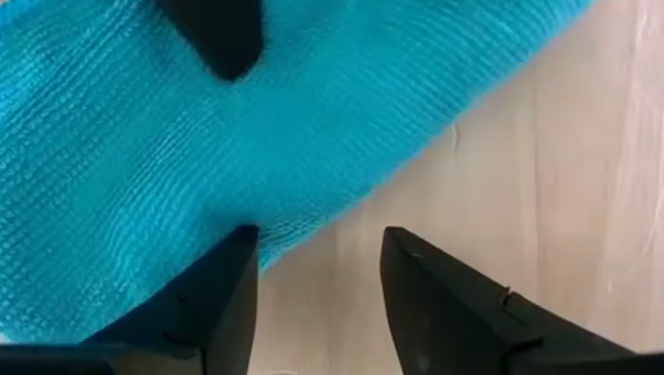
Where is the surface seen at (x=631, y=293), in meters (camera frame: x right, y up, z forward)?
(0.066, -0.024, 0.118)

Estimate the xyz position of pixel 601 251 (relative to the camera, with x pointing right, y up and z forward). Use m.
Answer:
(0.061, -0.014, 0.119)

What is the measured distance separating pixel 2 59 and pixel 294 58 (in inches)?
2.88

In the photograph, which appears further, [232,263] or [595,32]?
[595,32]

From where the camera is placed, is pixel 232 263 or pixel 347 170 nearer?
pixel 232 263

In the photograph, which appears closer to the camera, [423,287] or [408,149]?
[423,287]

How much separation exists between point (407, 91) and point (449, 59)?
0.011 metres

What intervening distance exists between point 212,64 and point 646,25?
0.335 feet

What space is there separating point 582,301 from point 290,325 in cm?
6.8

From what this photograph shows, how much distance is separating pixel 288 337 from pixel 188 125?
0.058 metres

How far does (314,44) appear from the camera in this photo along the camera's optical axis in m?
0.114

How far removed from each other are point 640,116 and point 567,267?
0.128ft

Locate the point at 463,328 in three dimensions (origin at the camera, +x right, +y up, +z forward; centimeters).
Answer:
(1.8, -2.0, 7.1)

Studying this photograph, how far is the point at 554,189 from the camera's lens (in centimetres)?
12.1

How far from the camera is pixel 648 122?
120 mm

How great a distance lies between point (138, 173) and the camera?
115 mm

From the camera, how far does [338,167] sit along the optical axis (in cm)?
11.6

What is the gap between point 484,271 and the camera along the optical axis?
0.395ft

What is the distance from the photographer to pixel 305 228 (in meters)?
0.118

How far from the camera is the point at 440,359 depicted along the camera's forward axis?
0.260 ft

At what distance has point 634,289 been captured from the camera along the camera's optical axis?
118 mm
